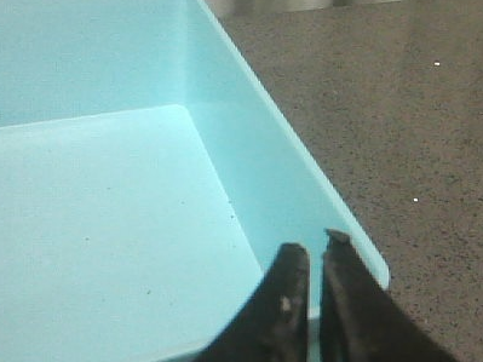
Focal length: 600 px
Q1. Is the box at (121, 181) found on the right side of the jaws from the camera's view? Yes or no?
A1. no

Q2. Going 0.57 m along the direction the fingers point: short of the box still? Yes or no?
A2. no

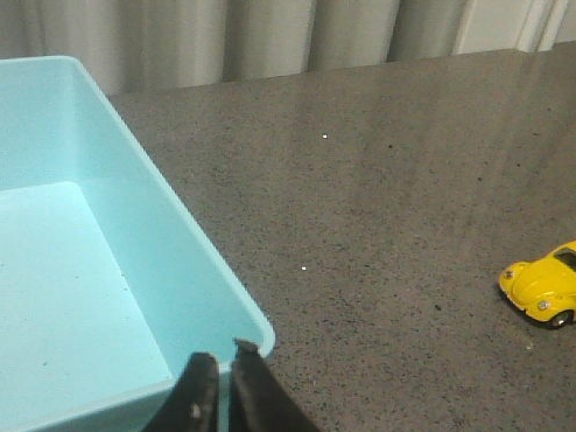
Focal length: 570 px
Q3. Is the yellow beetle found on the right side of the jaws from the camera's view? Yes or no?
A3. yes

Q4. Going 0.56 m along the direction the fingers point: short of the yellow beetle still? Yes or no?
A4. no

